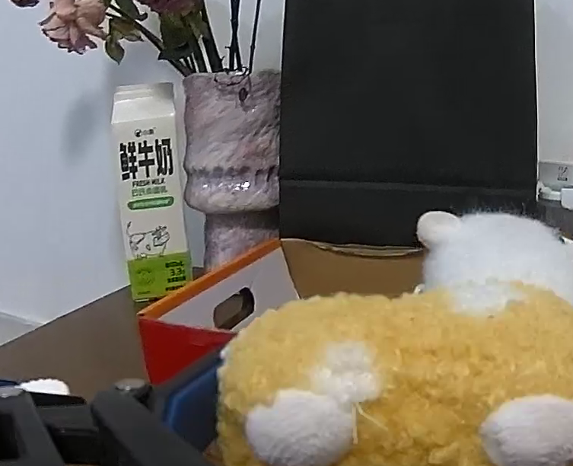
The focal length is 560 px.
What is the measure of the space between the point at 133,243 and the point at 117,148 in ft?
0.338

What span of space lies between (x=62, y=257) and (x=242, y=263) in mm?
560

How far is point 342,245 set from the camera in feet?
1.763

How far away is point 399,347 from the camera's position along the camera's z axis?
0.330ft

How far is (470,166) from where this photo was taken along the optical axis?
18.93 inches

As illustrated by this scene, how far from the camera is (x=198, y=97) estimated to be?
0.581 meters

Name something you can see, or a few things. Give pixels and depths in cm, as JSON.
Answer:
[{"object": "yellow-and-white plush", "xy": [420, 387], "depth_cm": 9.4}]

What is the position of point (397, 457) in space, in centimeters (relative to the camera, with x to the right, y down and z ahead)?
(1.8, 3.8, 9.0)

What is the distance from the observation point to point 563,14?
0.513m

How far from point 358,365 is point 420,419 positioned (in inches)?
0.59

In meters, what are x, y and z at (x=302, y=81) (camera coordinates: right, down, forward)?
(0.013, -0.148, 0.545)

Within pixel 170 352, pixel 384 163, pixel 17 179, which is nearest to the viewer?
pixel 170 352

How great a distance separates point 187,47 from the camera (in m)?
0.593

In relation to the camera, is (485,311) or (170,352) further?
(170,352)

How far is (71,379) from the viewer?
43.6 centimetres

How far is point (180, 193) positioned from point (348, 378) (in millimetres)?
529

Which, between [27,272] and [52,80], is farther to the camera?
[27,272]

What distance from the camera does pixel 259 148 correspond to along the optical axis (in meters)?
0.581
